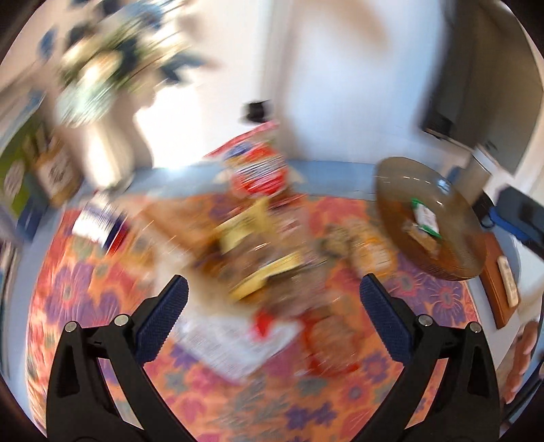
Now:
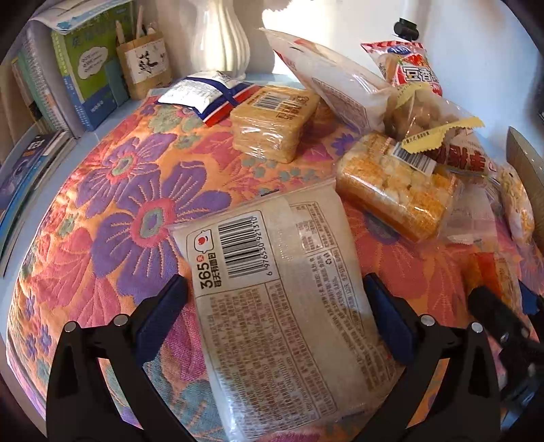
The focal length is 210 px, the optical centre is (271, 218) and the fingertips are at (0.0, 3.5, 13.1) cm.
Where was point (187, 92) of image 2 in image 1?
[91, 224]
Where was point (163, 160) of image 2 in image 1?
[92, 288]
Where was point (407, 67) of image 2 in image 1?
[245, 169]
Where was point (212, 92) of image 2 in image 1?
[107, 225]
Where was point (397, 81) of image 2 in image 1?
[234, 188]
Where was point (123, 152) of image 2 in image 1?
[63, 278]
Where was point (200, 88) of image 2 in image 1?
[99, 220]
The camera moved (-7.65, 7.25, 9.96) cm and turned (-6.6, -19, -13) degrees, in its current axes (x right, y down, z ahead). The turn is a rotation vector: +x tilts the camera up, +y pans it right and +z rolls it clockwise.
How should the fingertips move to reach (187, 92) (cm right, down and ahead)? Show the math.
Same point in image 1: (91, 224)
Lens distortion: too large to triangulate
Estimated depth ≈ 19.0 cm
Right of the camera ≈ -9.4 cm
Down from the camera ≈ -14.1 cm
From the fingertips = (right, down, depth) - fingertips = (-9.4, -14.1, 19.0) - (0.0, 3.5, 13.1) = (-9.4, -17.6, 5.9) cm
Is that point where the fingertips would close? no
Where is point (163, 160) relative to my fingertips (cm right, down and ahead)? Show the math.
Same point in image 1: (92, 288)
Lens distortion: too large to triangulate
Estimated depth ≈ 16.7 cm
Right of the camera ≈ -9.9 cm
Down from the camera ≈ -5.3 cm
From the fingertips = (right, down, depth) - fingertips = (-9.9, -5.3, 16.7) - (0.0, 3.5, 13.1) = (-9.9, -8.8, 3.6) cm
Is that point where the fingertips would close? no
